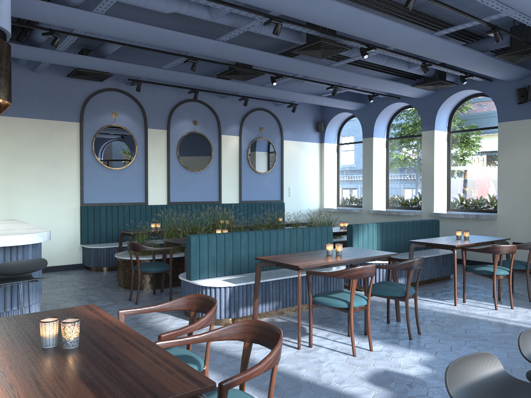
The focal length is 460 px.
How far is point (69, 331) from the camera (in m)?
1.983
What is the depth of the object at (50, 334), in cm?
203.1
